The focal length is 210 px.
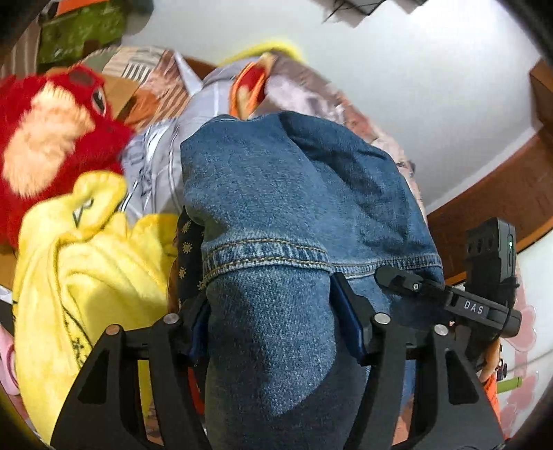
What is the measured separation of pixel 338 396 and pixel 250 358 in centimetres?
4.5

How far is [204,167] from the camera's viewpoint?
116mm

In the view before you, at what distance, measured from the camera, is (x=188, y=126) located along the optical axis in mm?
273

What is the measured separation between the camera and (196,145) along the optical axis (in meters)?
0.130

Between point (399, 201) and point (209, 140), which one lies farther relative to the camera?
point (399, 201)

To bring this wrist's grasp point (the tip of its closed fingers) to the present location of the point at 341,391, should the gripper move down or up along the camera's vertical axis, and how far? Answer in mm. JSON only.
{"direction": "down", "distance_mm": 40}

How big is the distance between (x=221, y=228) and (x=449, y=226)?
238.5 cm

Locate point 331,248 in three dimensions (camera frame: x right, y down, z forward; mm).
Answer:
(32, 15, 123)

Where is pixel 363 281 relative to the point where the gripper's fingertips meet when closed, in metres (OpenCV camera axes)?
(0.059, 0.004, 0.003)

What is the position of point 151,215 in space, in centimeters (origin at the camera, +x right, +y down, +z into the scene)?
(-15.9, -1.0, 23.8)

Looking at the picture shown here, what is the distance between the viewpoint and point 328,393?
2.60 inches

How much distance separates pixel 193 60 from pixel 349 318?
733 mm

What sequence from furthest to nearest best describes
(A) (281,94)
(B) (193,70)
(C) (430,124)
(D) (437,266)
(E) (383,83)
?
(C) (430,124) → (E) (383,83) → (B) (193,70) → (A) (281,94) → (D) (437,266)

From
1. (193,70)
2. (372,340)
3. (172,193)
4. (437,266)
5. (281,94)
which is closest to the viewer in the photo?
(372,340)

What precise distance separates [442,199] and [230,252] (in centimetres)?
254.2

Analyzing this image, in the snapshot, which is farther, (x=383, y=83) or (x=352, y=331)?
(x=383, y=83)

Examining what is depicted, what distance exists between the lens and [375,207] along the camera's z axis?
0.560ft

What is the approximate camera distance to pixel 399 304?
0.142 metres

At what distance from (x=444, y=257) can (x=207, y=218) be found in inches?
90.79

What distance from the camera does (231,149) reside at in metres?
0.126

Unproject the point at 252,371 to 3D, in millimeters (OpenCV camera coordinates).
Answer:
(-9, 54, 64)

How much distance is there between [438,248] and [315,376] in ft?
7.702

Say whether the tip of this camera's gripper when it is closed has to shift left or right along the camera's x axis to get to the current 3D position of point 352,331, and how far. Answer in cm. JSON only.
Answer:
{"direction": "right", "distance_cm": 3.1}

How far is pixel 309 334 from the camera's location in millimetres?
75

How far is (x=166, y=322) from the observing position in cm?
7.0

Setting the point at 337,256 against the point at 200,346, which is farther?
the point at 337,256

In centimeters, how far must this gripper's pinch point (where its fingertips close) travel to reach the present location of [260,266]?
5.3
